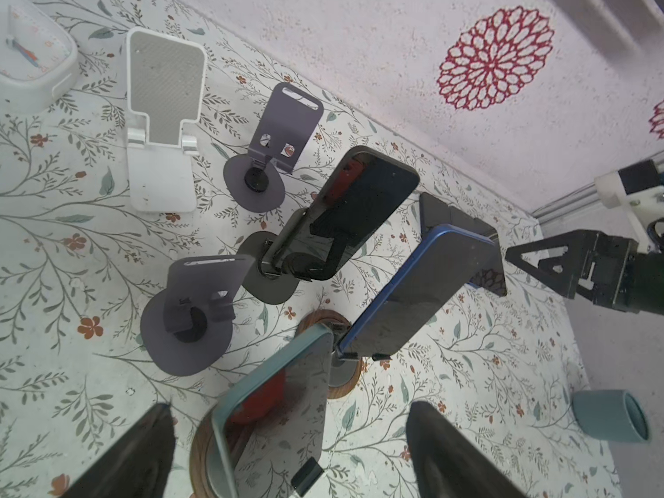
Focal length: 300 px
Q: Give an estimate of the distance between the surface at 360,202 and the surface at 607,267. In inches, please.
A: 9.8 inches
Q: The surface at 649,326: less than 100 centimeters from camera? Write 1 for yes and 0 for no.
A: 1
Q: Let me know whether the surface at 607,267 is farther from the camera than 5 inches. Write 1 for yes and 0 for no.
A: 1
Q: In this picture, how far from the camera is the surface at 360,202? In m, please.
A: 0.248 meters
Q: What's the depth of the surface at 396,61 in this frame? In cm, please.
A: 54.8 centimeters
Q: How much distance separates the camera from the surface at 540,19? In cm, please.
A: 50.4 centimeters
